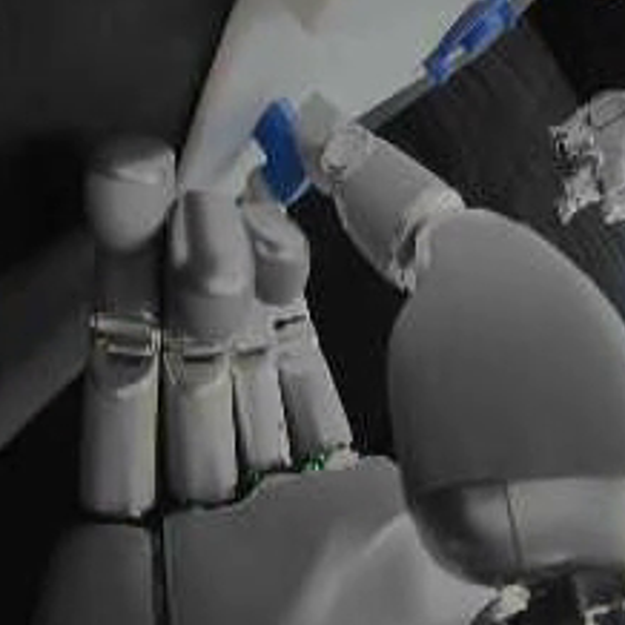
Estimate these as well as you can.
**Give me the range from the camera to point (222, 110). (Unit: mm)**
90 mm

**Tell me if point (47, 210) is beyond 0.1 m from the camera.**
Nope

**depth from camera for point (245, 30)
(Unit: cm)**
6.9 cm

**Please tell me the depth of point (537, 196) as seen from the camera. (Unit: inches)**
49.5 in

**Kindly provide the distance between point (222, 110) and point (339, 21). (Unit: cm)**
3.6 cm

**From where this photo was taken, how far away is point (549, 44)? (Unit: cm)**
199.7 cm

